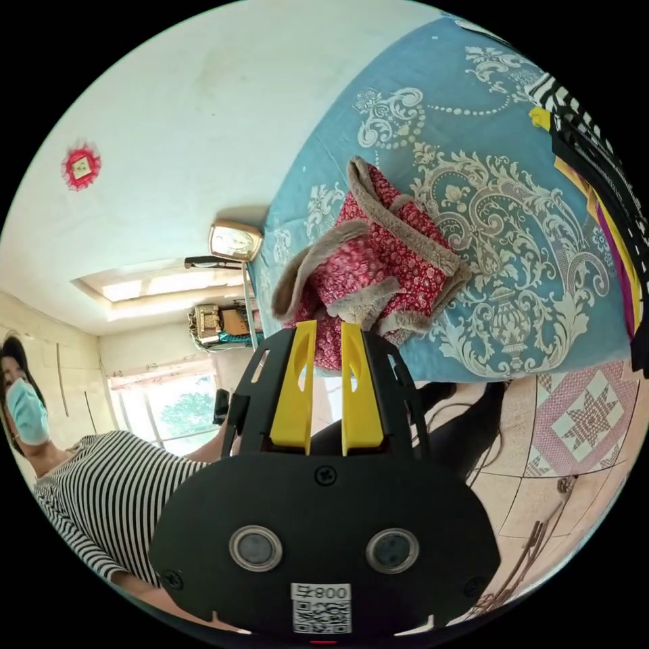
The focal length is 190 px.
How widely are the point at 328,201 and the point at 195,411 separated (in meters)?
3.514

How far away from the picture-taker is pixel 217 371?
2.676m

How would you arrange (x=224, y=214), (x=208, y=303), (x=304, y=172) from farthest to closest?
(x=208, y=303), (x=224, y=214), (x=304, y=172)

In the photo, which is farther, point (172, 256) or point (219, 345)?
point (219, 345)

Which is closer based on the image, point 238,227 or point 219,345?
point 238,227

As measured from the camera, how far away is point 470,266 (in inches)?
9.28

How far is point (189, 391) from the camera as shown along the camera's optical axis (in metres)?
2.517

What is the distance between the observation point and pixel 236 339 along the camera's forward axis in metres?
2.413

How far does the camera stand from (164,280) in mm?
1415

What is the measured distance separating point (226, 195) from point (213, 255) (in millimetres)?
525

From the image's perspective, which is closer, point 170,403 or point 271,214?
point 271,214

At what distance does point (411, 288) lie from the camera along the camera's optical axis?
0.264m

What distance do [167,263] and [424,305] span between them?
1.793 metres

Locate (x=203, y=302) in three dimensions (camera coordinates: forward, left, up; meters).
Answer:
(2.076, 1.579, 0.353)

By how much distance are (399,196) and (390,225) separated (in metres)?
0.077

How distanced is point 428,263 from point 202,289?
92.78 inches

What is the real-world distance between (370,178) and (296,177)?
500 mm

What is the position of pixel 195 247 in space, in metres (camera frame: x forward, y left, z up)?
(1.042, 0.916, 0.568)

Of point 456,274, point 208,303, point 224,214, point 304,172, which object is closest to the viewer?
point 456,274

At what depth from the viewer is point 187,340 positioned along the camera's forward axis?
250.0cm

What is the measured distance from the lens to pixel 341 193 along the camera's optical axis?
0.450m

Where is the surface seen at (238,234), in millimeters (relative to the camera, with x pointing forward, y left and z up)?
(969, 530, 570)

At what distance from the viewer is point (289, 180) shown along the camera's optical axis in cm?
66.6
